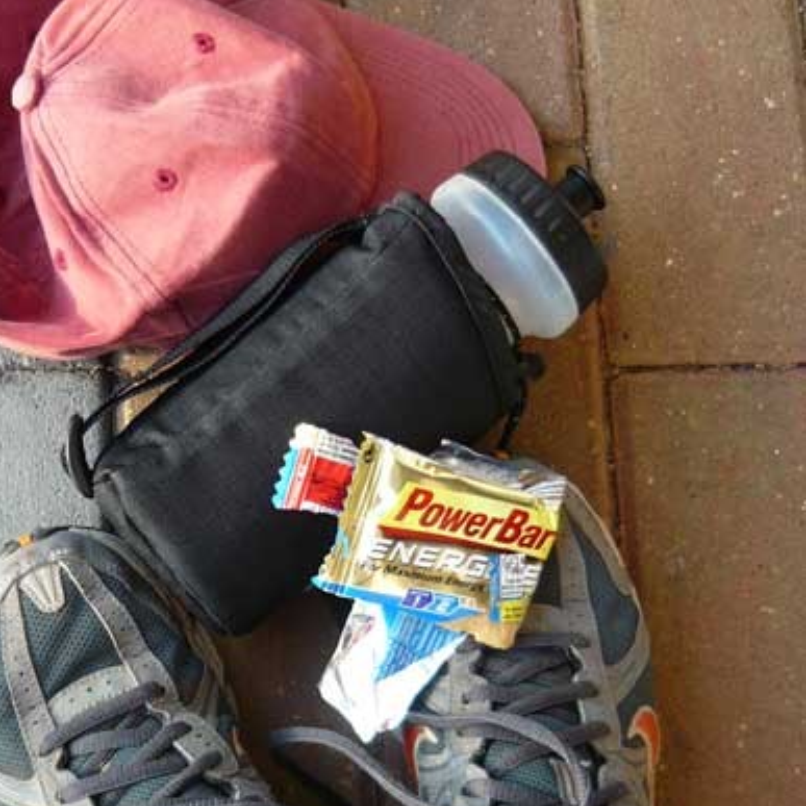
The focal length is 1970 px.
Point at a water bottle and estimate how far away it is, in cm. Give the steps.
Position in the image: (527, 238)
Edge pixels: (473, 163), (580, 313)
Size in pixels = sqrt((580 - 473)**2 + (313 - 163)**2) = 184 px
Actual size ~ 7.1 cm
Distance from the camera = focal length * actual size / size in pixels = 1970 * 7.1 / 184 = 76.0 cm
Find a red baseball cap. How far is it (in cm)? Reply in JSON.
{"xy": [140, 130], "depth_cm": 75.0}
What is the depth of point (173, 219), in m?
0.754
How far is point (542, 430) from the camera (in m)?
0.817
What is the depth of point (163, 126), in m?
0.749
